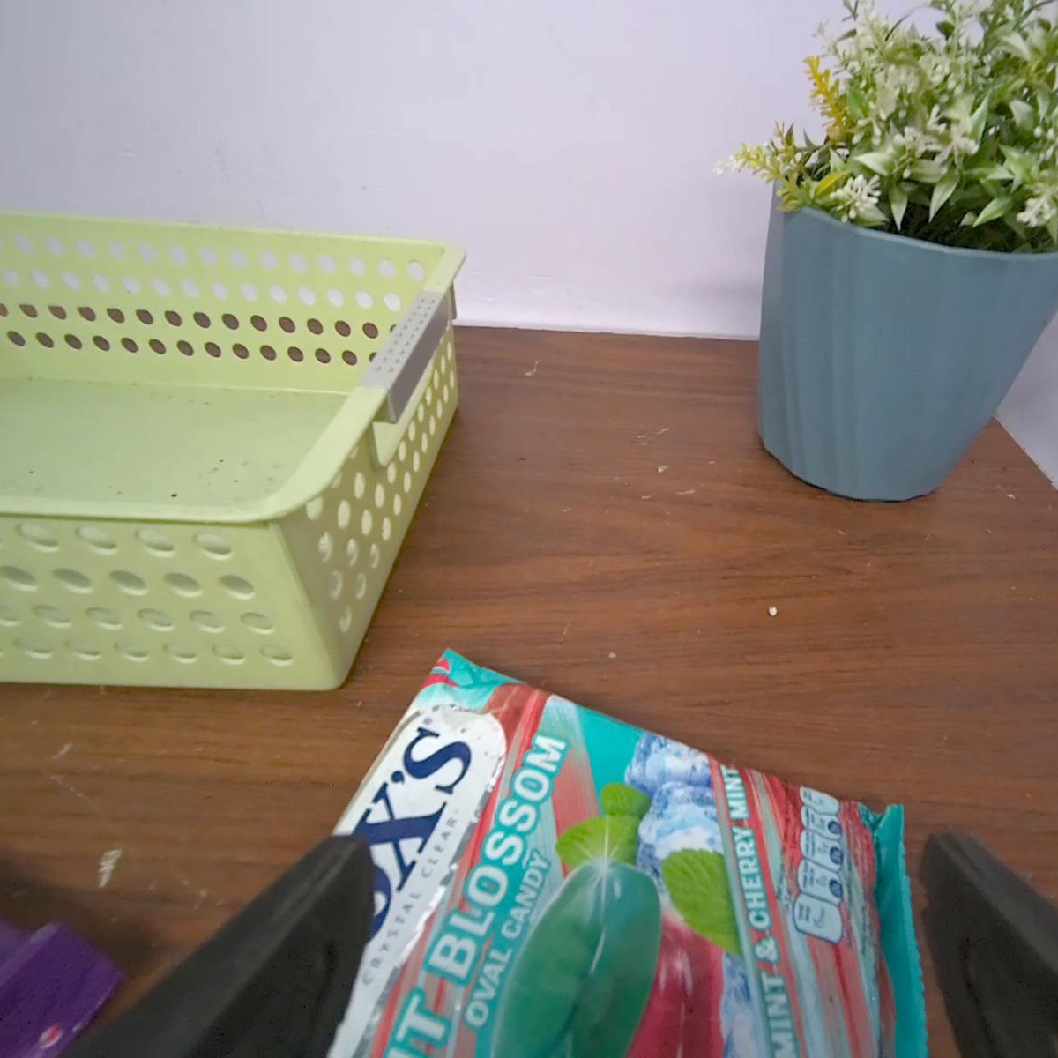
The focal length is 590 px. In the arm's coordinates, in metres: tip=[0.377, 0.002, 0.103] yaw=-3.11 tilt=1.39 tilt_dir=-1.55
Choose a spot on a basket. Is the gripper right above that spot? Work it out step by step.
Basket: at (99, 435)
Going straight down, the gripper lands at: (606, 1015)
Gap right in the image ≈ -0.276 m
Gap up in the image ≈ 0.233 m
Image right, in the arm's axes = (cos(yaw), sin(yaw)) = (cos(-3.11), sin(-3.11)) = (-1.000, -0.032)
Image up, in the arm's axes = (-sin(yaw), cos(yaw)) = (0.032, -1.000)
Move = gap right * image right + gap up * image up = -0.276 * (-1.000, -0.032) + 0.233 * (0.032, -1.000) = (0.283, -0.224) m
New position = tip + move = (0.377, 0.002) + (0.283, -0.224) = (0.660, -0.222) m
Length of the move = sqrt(0.283^2 + (-0.224)^2) = 0.361 m
Lined up (within 0.02 m)? 0.361 >= 0.02, so no
